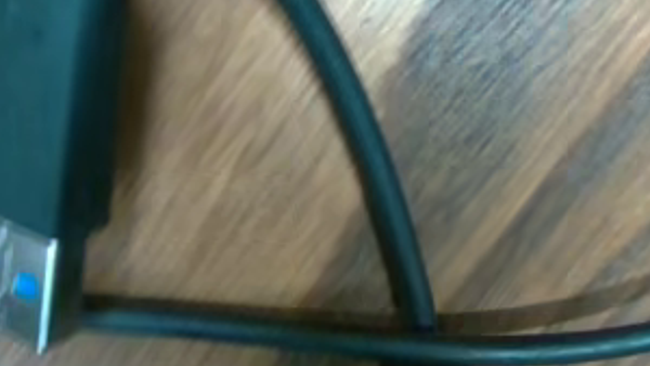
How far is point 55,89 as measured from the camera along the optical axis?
0.070 meters

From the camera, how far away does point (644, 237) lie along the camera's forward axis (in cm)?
10.1

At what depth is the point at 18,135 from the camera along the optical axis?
73mm

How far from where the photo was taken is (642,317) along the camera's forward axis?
0.352 ft

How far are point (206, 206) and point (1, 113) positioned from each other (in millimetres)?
25

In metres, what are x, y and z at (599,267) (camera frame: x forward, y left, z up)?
(0.102, -0.041, -0.013)

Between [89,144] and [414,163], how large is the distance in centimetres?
3.8

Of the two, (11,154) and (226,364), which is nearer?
(11,154)

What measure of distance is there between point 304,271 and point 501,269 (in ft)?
0.092

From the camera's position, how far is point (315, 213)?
0.090 m

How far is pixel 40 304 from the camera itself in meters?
0.079

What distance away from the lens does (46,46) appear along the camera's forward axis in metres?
0.070

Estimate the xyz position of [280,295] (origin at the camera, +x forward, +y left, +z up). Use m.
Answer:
(0.094, 0.005, -0.014)

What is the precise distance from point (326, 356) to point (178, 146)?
1.40 inches

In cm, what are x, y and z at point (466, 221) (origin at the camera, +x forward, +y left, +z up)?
(9.5, -2.0, -0.5)

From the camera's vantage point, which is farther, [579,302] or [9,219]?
[579,302]

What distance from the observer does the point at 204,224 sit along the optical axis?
0.088m

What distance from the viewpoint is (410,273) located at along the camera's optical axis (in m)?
0.093

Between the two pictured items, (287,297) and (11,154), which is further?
(287,297)

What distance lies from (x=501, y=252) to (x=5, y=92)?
0.064 m
